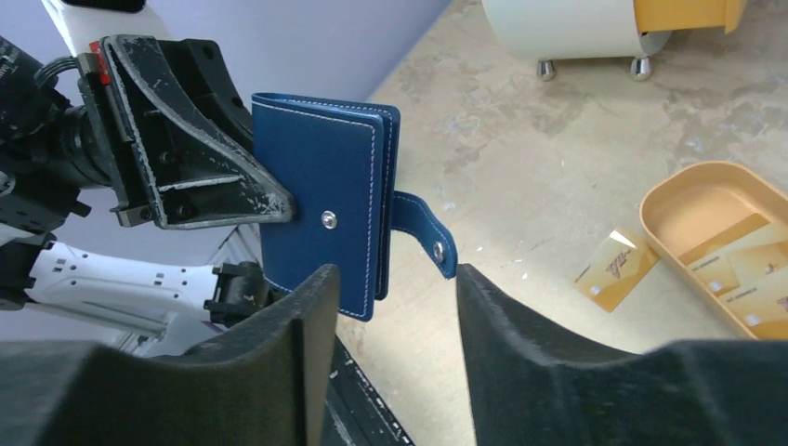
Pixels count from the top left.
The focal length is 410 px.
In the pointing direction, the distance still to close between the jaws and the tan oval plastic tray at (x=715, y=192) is 8 inches.
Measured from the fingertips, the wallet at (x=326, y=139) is 3 inches away.
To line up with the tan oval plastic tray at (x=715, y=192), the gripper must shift right.
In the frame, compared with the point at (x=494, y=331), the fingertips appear higher.
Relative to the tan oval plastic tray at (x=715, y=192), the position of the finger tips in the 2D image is lower.
